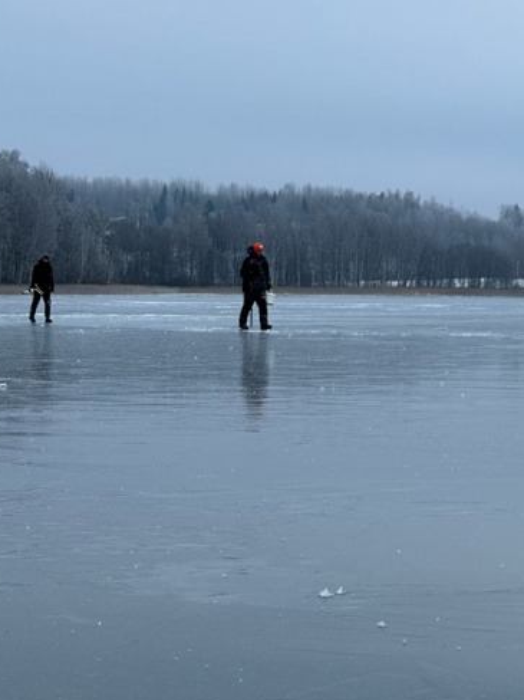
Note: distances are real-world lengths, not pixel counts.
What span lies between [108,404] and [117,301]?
63.1 meters

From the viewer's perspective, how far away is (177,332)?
3256 cm

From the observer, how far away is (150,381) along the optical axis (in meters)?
17.7

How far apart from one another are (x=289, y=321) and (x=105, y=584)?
3625 cm

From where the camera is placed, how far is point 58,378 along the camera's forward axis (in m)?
17.9

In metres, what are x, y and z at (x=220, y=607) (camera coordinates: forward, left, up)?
(5.66, 0.16, -0.99)

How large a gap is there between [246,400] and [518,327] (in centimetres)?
2537

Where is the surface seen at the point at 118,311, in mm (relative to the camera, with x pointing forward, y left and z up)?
(53900, 5279, 1425)

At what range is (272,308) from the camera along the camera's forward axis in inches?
2406

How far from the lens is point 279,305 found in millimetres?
68804

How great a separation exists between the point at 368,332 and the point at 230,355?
412 inches

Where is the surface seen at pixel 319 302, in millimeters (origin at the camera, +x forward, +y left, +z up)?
(77427, -3033, 2503)

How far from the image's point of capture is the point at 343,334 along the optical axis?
106ft

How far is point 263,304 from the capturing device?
100.0ft

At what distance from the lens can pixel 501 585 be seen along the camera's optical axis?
6067 mm

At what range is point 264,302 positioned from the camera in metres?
30.4
